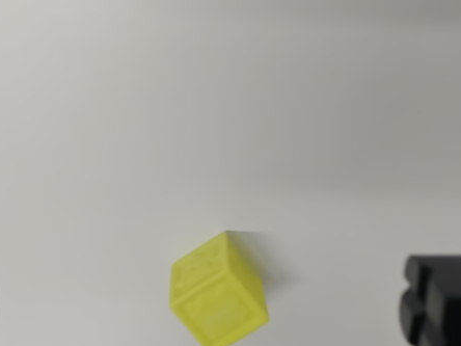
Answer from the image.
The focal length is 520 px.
> Would you mind estimating how wide the yellow cube seen at (217, 295) is? Roughly is fine.
around 7 centimetres
> Estimate the camera's range to the yellow cube seen at (217, 295). Roughly is fine.
around 39 centimetres
